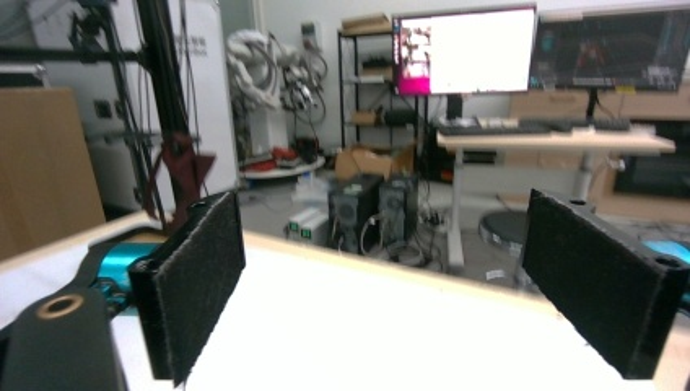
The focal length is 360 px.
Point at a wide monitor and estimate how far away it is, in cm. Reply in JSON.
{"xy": [461, 49], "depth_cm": 159.8}
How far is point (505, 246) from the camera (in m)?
1.058
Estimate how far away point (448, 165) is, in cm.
300.1
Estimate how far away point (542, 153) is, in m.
2.222
